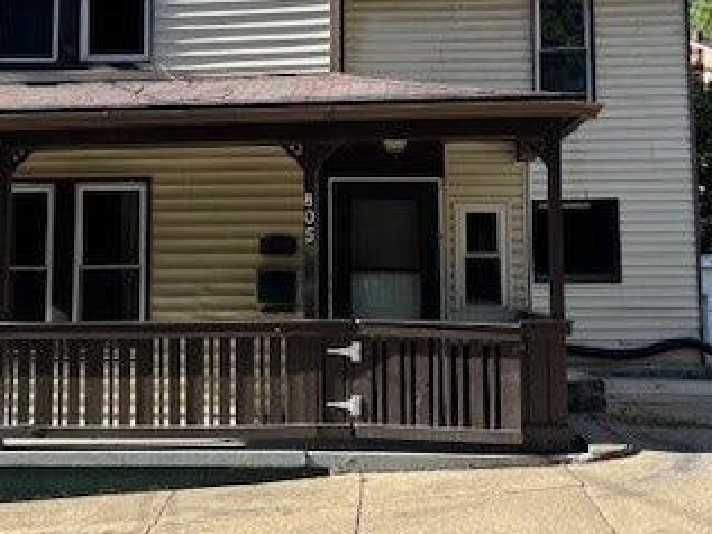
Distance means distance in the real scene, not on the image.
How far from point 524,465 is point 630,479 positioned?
2.71 ft

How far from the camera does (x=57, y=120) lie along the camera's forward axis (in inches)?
342

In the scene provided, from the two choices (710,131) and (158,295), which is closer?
(158,295)

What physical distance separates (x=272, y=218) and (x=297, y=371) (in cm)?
295

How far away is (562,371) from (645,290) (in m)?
6.63

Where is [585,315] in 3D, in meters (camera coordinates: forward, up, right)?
(14.89, -0.63, 3.08)

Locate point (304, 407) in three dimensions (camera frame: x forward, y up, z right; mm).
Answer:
(8738, -1120, -424)

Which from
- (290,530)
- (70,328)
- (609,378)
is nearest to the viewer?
(290,530)

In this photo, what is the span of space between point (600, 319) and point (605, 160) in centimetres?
217

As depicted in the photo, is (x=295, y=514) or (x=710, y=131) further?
(x=710, y=131)

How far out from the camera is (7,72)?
443 inches

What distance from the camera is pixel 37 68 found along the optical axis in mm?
11263

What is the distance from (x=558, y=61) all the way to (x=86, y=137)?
7.90 m

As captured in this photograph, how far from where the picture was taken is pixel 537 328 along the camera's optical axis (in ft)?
28.4

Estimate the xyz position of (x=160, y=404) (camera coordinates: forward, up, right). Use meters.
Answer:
(8.77, -1.12, -1.60)

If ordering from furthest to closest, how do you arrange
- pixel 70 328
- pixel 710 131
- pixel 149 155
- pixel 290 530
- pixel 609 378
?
1. pixel 710 131
2. pixel 609 378
3. pixel 149 155
4. pixel 70 328
5. pixel 290 530

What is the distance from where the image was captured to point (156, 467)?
8.66m

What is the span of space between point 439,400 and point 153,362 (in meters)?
2.33

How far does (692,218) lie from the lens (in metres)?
14.8

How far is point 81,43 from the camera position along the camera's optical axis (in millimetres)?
11299

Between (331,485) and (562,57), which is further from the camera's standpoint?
(562,57)

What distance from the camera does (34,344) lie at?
875 cm

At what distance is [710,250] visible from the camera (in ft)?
101
